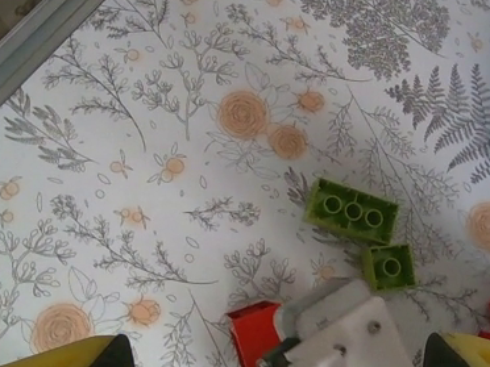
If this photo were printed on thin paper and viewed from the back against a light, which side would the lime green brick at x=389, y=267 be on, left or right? left
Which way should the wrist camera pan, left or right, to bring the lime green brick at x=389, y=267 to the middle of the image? right
